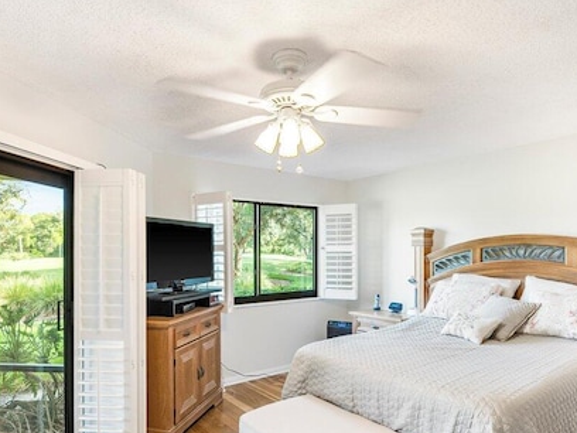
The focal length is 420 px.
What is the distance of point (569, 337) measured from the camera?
9.93ft

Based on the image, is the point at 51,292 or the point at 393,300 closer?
the point at 51,292

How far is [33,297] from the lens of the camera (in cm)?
262

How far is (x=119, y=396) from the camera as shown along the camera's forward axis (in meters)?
2.83

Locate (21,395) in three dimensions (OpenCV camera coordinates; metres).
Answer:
(-1.62, 1.09, 2.56)

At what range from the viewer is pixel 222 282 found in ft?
13.5

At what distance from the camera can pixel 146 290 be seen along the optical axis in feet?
10.4

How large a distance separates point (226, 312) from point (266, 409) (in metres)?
1.56

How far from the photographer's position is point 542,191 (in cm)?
380

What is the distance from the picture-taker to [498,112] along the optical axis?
9.70ft

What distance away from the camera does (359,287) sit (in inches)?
215

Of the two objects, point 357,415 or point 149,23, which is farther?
point 357,415

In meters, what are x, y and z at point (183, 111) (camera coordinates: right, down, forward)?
(-0.72, -0.72, 2.84)

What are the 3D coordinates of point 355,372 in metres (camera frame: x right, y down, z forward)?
(0.39, 0.92, 2.54)

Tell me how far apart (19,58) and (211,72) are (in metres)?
0.92

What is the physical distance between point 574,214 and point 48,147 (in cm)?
400

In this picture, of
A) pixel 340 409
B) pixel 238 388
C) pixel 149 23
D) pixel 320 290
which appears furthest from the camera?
pixel 320 290

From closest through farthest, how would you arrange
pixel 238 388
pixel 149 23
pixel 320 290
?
pixel 149 23
pixel 238 388
pixel 320 290

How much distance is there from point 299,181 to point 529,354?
3.21m

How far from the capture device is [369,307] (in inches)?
211

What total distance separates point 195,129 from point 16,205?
1365 millimetres

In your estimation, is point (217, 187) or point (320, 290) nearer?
point (217, 187)

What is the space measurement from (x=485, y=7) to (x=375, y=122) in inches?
34.5
